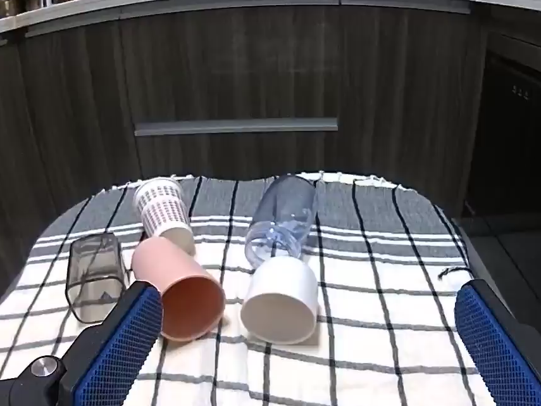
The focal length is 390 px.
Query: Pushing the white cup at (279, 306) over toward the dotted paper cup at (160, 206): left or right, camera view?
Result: left
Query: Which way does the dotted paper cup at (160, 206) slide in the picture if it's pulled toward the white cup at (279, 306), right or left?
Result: right
